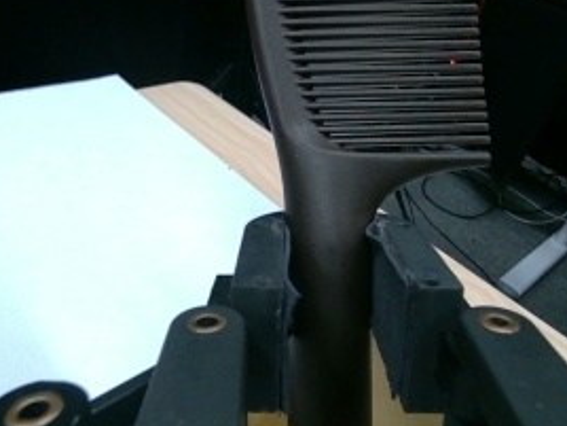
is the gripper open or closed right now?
partly open, closed around an object

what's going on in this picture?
a robot gripper is holding a dark comb upright by its handle, with a white sheet on a wooden surface behind it and some cables on the floor.

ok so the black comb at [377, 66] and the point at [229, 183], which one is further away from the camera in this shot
the point at [229, 183]

